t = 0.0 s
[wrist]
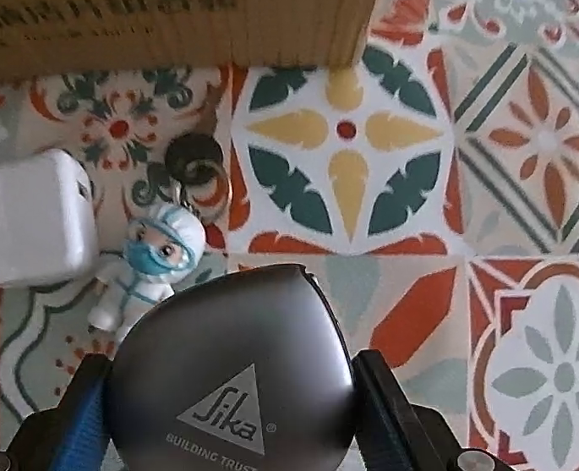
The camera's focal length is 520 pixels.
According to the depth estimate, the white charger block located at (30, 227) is 162 millimeters from the camera.
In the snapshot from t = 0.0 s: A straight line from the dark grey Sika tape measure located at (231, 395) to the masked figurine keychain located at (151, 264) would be 82 millimeters long.
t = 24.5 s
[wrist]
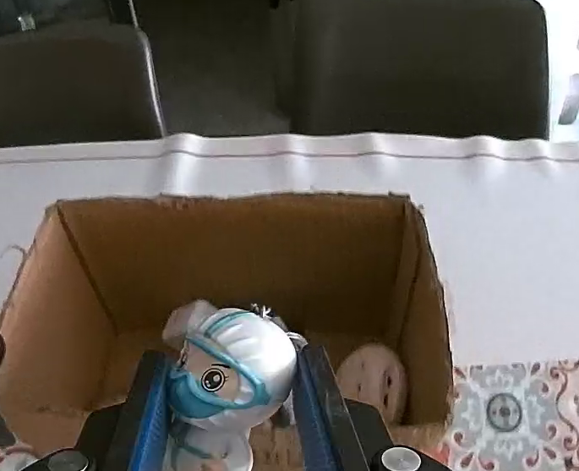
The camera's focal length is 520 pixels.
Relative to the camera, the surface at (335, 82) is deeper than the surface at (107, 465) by 651 millimeters.
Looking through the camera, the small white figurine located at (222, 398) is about 107 millimeters away.
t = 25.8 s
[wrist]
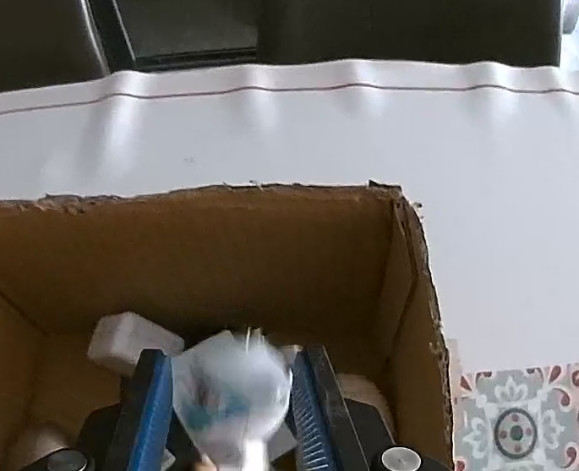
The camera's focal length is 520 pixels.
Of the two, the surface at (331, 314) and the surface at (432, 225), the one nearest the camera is the surface at (331, 314).
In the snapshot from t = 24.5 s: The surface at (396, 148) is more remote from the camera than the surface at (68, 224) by 253 millimeters.
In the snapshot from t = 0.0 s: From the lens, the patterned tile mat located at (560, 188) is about 204 millimeters away.
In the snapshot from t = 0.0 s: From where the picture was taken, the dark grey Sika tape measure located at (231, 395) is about 94 millimeters away.
